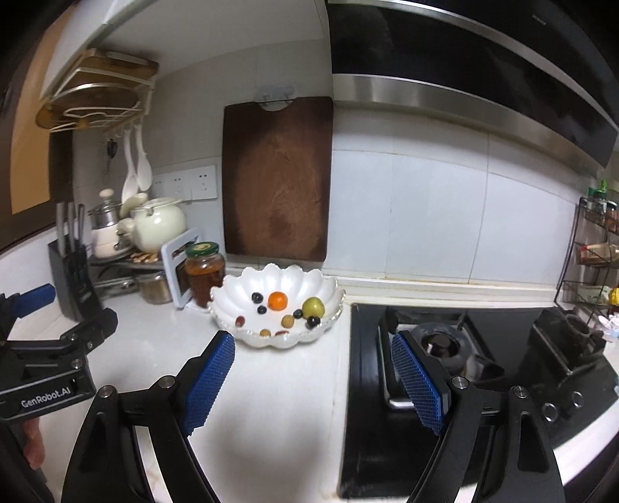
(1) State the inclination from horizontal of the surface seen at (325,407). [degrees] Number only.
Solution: 0
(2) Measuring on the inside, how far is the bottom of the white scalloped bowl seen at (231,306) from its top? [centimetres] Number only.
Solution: 5.9
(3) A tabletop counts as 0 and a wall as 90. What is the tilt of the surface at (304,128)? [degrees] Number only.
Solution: 89
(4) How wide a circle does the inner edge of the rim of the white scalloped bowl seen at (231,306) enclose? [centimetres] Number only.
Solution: 26.7
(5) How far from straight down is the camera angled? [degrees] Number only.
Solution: 70
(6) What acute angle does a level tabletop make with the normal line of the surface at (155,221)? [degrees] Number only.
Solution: 12
